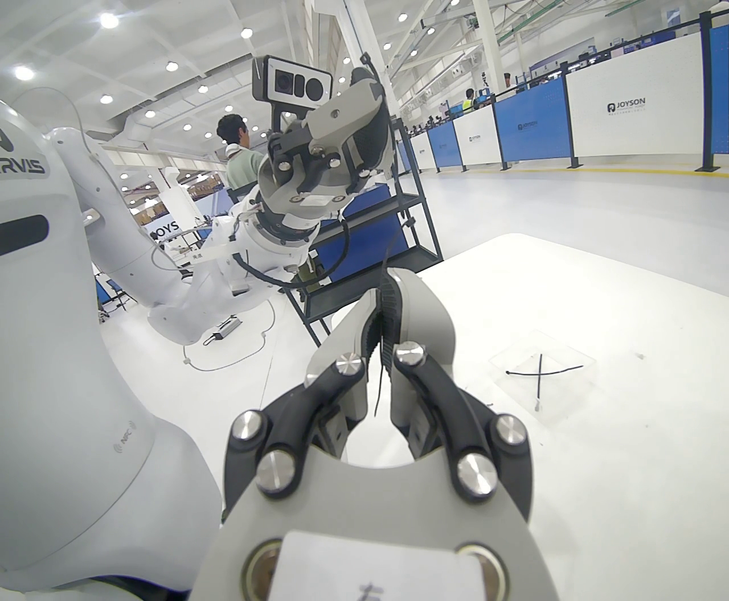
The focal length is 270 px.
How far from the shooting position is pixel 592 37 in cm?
367.8

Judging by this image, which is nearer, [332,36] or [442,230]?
[442,230]

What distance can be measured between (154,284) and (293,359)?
178.7 centimetres

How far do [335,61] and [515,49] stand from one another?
323.7 centimetres

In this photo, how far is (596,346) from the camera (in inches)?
15.05

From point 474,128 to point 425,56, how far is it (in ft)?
7.35

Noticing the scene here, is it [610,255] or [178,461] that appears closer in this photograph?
[178,461]

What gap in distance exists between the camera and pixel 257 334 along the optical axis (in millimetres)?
2637

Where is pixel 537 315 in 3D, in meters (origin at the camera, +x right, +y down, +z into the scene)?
(0.286, 0.043, 0.480)

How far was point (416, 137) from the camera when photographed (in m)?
5.53

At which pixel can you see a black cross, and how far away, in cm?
(540, 374), 37.8 cm

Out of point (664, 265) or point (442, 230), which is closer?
point (664, 265)

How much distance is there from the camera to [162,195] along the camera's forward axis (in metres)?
5.36

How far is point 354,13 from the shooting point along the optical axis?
3.29 metres

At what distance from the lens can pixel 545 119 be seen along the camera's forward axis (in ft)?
10.12

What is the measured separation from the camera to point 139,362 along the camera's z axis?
295.9 centimetres

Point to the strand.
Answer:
(380, 386)

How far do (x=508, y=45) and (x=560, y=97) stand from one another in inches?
104.44

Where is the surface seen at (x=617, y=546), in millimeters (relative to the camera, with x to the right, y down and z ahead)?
(202, 214, 206)
